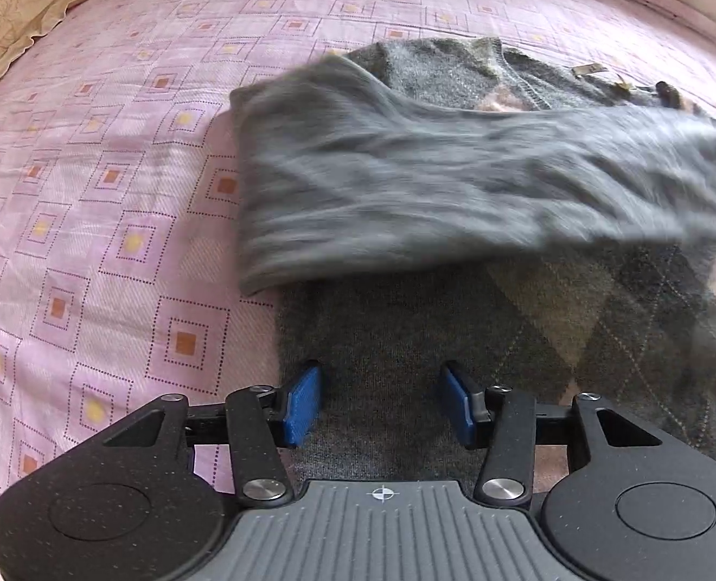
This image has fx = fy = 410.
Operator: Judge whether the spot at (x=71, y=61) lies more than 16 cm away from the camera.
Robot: Yes.
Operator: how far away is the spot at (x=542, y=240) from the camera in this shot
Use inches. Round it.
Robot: 7 in.
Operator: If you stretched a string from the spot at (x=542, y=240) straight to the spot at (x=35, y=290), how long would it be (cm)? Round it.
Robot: 26 cm.
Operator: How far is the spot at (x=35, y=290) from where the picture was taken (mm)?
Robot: 170 mm.
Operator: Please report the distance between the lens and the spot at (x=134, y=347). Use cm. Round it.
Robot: 16 cm.
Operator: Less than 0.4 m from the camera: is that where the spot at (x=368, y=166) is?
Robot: Yes.
